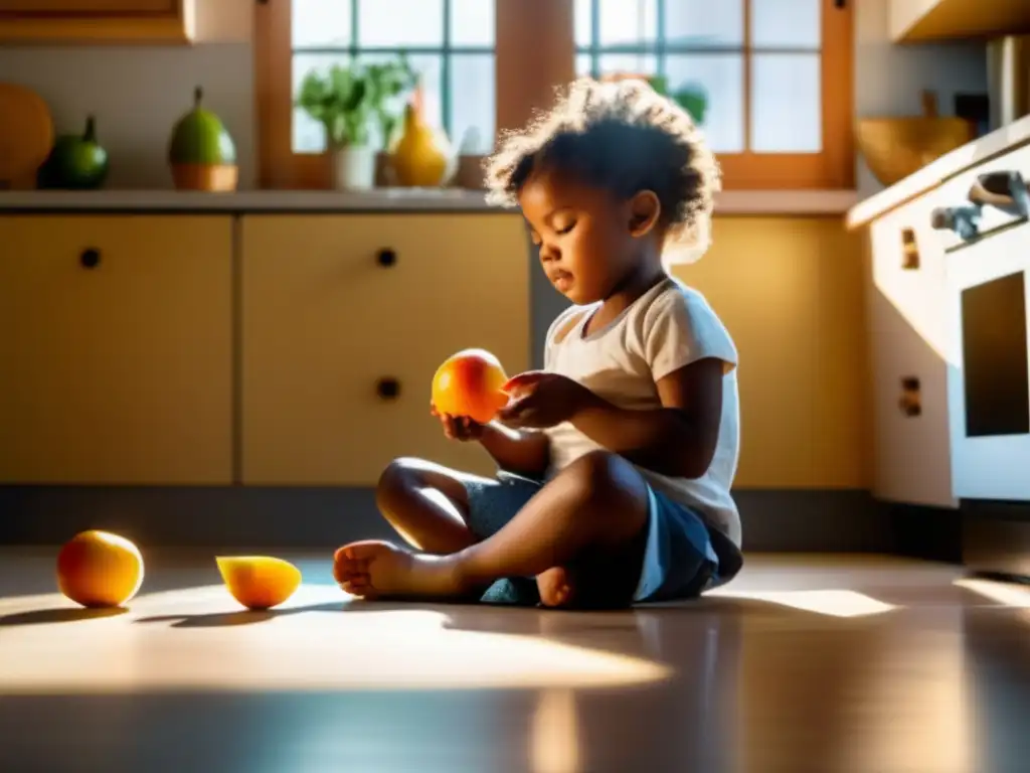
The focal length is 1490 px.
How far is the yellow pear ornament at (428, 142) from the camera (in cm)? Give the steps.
Edge pixels: (408, 98), (450, 179)
Real span ≈ 20.8 cm
Span in pixels = sqrt((450 - 408)^2 + (179 - 98)^2) = 91 px
Depth = focal length * real span / span in pixels = 1490 * 20.8 / 91 = 340.6 cm
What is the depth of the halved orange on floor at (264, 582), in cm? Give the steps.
Edge pixels: (221, 577), (301, 576)
Real span ≈ 9.3 cm
Span in pixels = sqrt((301 - 221)^2 + (577 - 576)^2) = 80 px
Depth = focal length * real span / span in pixels = 1490 * 9.3 / 80 = 173.2 cm
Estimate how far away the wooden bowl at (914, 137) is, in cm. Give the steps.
Edge pixels: (873, 176), (971, 122)
Real span ≈ 24.8 cm
Span in pixels = sqrt((971 - 873)^2 + (176 - 122)^2) = 112 px
Depth = focal length * real span / span in pixels = 1490 * 24.8 / 112 = 329.9 cm
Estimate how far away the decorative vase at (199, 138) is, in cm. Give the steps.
Edge pixels: (199, 85), (199, 191)
Real span ≈ 23.4 cm
Span in pixels = 191 - 85 = 106 px
Depth = focal length * real span / span in pixels = 1490 * 23.4 / 106 = 328.9 cm
